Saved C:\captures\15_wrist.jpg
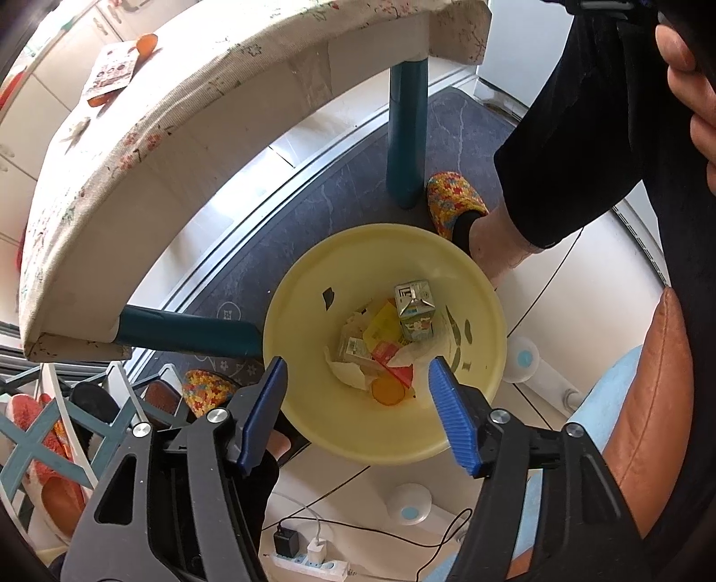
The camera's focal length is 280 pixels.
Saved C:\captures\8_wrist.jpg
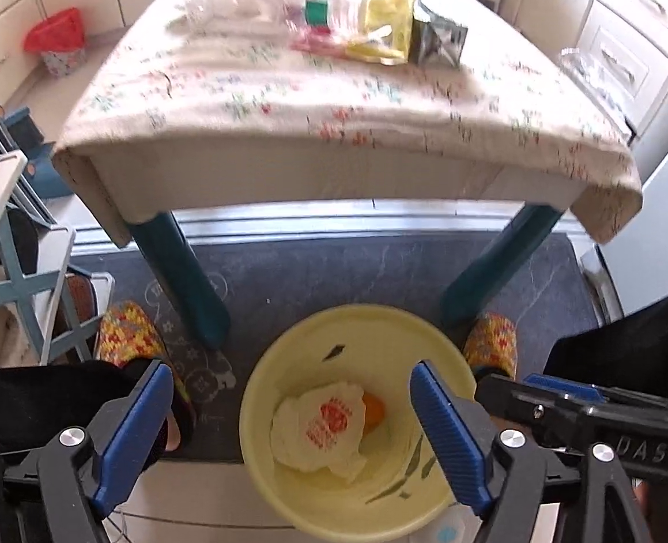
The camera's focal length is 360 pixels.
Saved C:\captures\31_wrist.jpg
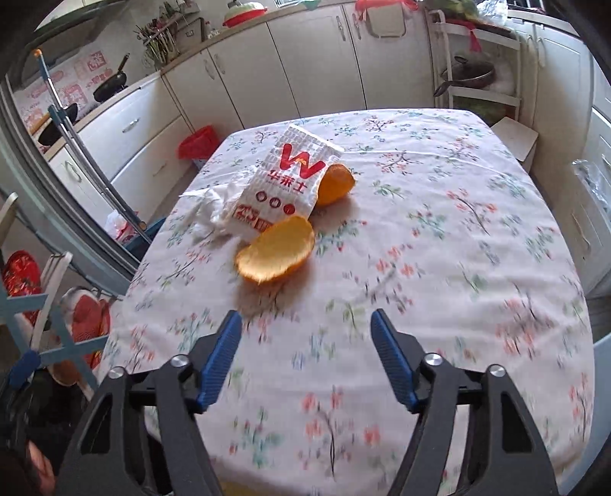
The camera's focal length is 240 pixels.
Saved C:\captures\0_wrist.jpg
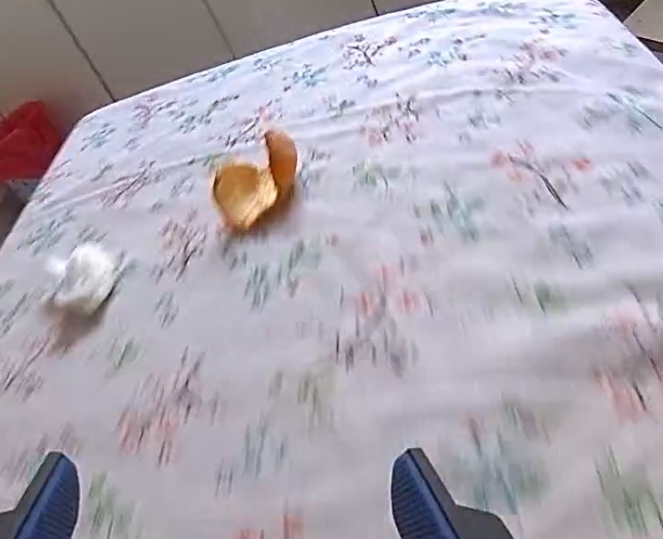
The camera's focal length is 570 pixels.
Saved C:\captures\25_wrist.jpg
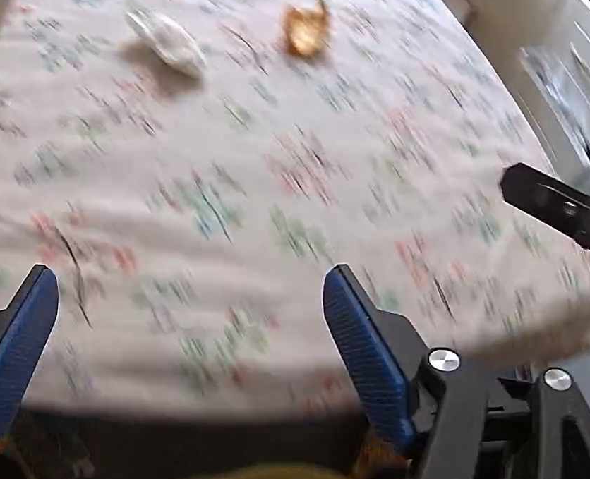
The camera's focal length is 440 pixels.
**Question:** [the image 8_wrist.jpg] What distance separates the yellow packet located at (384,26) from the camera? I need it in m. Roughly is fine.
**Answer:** Roughly 0.24 metres.

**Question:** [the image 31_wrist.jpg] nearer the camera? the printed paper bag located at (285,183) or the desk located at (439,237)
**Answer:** That would be the desk.

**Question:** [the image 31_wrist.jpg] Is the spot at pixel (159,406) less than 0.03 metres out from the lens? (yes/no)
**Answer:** No

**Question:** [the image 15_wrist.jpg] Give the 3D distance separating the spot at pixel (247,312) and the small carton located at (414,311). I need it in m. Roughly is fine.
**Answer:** About 0.35 metres apart.

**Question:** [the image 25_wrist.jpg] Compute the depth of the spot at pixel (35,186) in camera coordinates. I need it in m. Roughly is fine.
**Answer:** The camera is 0.19 metres from the spot at pixel (35,186).

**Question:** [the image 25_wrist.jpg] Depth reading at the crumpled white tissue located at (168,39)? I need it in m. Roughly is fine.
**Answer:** It's roughly 0.26 metres from the lens.

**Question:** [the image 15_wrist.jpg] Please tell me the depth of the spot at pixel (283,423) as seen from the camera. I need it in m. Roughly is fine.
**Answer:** 0.41 metres, roughly.

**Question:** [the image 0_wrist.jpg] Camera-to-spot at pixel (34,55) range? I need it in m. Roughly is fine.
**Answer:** 1.33 metres.

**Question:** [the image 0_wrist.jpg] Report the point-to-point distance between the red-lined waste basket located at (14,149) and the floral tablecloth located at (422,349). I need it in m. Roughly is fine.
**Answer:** roughly 1.40 metres

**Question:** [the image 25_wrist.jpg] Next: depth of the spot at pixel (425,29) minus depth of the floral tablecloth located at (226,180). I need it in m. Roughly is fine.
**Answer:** Close to 0.20 metres.

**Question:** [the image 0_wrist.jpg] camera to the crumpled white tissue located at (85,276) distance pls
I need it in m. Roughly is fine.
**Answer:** It's about 0.32 metres away.

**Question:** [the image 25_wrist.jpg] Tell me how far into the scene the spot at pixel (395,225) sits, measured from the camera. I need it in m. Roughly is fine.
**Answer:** Its depth is about 0.27 metres.

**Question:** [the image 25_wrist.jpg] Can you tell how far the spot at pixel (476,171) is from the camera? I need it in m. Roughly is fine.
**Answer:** 0.34 metres.

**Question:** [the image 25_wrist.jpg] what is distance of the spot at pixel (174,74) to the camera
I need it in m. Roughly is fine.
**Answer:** 0.27 metres from the camera.

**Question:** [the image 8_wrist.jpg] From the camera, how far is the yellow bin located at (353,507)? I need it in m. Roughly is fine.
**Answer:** Approximately 0.34 metres.

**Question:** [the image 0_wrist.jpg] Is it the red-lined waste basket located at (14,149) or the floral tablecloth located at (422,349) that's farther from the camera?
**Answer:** The red-lined waste basket lies farther out.

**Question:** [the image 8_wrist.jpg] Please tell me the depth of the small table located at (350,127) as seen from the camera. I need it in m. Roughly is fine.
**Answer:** It's 0.21 metres away.

